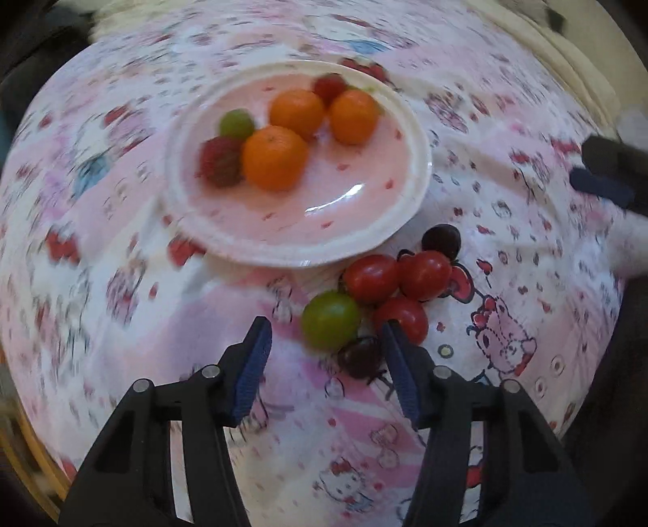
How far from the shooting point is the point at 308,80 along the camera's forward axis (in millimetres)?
188

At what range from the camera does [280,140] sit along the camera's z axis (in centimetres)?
13.7

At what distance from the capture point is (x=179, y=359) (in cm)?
11.5

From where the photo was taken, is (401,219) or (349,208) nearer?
(401,219)

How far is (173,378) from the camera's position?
111 millimetres

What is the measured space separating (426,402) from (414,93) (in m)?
0.255

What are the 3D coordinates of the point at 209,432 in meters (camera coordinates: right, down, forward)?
(-0.031, 0.046, 0.050)

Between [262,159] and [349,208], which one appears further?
[349,208]

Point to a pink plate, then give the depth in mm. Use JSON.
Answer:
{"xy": [324, 227], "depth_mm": 158}

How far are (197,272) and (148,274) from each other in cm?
4.2

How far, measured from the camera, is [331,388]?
5.15 inches

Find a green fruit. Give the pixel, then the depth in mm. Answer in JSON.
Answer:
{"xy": [330, 320], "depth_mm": 126}

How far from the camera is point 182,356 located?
0.382 ft

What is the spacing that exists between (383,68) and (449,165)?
0.122 meters

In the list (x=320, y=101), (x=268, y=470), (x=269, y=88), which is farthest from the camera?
(x=269, y=88)

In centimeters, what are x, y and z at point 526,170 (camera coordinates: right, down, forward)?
(19.2, -8.6, 17.0)

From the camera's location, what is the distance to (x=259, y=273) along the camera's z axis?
0.471ft

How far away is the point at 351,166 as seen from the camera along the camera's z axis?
17.8 cm

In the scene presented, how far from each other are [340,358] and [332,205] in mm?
98
